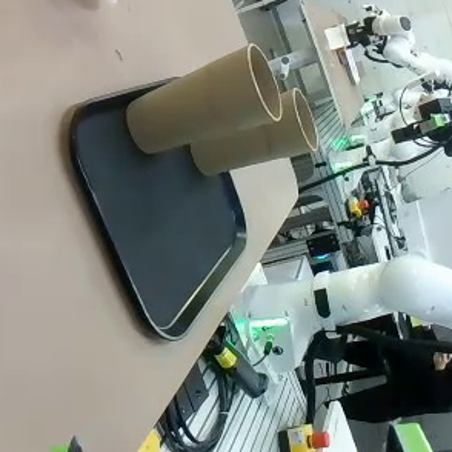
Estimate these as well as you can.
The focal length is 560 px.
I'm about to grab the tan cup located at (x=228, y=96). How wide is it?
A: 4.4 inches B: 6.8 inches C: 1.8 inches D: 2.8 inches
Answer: D
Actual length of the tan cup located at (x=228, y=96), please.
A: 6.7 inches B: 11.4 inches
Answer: A
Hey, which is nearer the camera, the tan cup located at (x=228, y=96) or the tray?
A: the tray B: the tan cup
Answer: B
